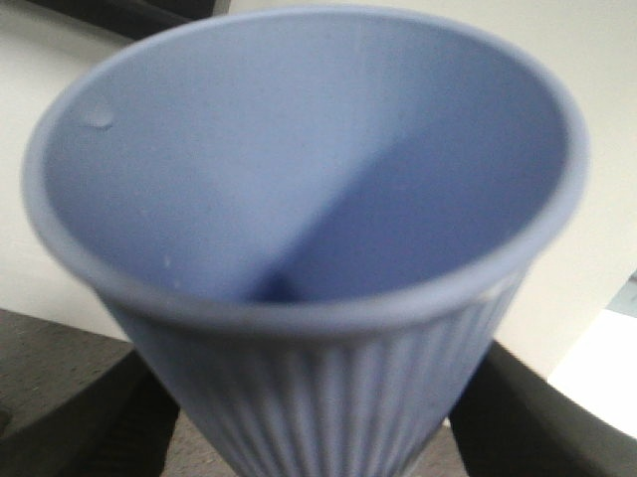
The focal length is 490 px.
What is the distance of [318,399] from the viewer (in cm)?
6.5

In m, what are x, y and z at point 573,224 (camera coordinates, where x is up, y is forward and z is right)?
(0.004, 0.420, 0.215)

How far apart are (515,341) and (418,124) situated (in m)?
0.438

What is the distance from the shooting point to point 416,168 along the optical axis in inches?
4.64

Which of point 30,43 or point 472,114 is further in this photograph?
point 30,43

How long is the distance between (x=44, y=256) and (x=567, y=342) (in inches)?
19.99

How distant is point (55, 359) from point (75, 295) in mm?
60

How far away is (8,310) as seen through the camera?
48.1 centimetres

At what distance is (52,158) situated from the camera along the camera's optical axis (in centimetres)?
7.5

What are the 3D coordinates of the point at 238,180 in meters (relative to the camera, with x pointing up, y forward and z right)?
(0.012, 0.122, -0.021)

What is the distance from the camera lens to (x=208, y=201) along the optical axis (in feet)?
0.387

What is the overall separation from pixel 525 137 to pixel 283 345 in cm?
6.0

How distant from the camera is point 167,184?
0.349ft

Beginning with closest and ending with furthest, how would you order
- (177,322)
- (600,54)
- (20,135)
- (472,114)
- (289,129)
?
(177,322)
(472,114)
(289,129)
(600,54)
(20,135)

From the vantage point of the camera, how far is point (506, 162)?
93mm

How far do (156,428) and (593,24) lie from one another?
0.370m

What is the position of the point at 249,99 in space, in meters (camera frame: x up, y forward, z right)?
(0.030, 0.113, -0.017)

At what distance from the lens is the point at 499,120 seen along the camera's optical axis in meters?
0.094

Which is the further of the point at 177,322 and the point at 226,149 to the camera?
the point at 226,149

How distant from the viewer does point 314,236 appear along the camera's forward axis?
0.462 feet

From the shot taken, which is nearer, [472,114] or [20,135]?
[472,114]

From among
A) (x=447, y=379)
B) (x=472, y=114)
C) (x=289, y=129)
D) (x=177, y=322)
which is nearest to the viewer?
(x=177, y=322)

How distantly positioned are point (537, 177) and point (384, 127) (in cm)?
4.5
